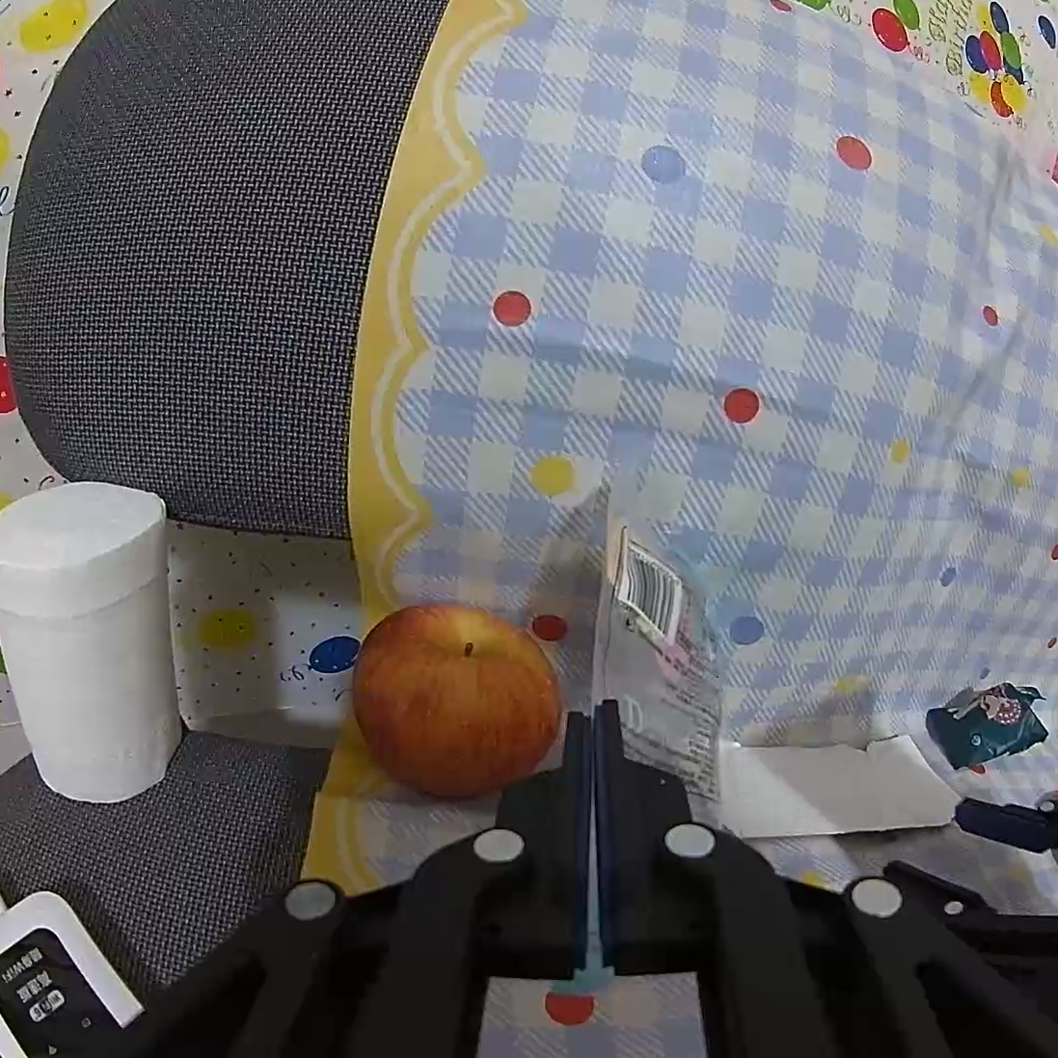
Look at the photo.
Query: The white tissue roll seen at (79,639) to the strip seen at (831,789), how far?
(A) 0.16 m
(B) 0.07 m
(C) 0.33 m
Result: C
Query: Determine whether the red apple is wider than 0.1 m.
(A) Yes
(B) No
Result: B
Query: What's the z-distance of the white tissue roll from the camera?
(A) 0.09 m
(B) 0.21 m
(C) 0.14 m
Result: C
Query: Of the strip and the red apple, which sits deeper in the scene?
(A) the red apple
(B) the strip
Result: B
